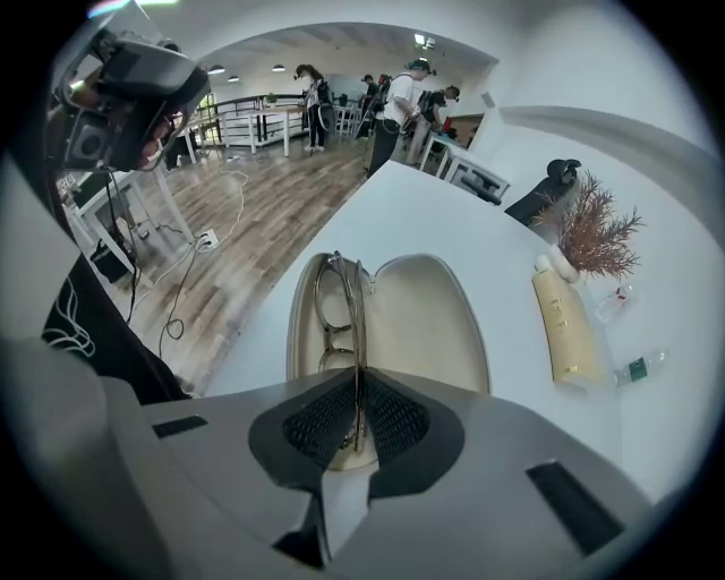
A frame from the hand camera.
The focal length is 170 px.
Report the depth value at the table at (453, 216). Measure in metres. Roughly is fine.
About 0.34 metres.
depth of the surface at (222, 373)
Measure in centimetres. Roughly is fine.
About 11 centimetres.
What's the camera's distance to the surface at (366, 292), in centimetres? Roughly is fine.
About 17 centimetres.
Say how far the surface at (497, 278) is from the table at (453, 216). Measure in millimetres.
About 171 millimetres.
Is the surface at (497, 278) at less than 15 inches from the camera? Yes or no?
Yes.
